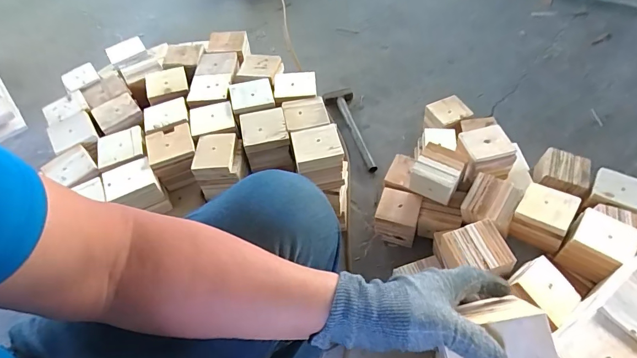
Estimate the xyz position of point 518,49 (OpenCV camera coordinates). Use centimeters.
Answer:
(69.2, -44.9, 134.7)

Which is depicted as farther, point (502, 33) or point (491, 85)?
point (502, 33)

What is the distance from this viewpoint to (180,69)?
939 mm

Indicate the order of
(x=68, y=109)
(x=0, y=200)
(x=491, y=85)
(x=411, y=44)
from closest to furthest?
(x=0, y=200), (x=68, y=109), (x=491, y=85), (x=411, y=44)

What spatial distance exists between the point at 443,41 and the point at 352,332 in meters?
1.30

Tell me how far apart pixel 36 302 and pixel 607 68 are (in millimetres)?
1595

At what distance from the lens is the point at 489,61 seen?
4.359 feet

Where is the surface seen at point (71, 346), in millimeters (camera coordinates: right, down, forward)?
(-220, 149, 347)

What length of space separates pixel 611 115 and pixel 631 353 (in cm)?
89.9

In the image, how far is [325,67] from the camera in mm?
1409

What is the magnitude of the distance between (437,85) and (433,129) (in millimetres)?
360

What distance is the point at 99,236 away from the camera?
11.66 inches

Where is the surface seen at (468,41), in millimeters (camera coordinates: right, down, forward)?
(535, -494, 1394)

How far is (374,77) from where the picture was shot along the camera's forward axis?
136.3 centimetres

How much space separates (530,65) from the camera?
1.30 m

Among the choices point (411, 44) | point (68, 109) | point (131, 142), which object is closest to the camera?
point (131, 142)

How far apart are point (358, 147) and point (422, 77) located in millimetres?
413

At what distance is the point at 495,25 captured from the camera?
1.45 meters

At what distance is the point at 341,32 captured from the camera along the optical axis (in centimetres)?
168.5

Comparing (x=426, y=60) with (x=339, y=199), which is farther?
(x=426, y=60)

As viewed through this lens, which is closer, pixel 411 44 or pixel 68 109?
pixel 68 109

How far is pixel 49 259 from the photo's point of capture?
25.7cm

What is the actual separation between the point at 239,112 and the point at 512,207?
0.59m
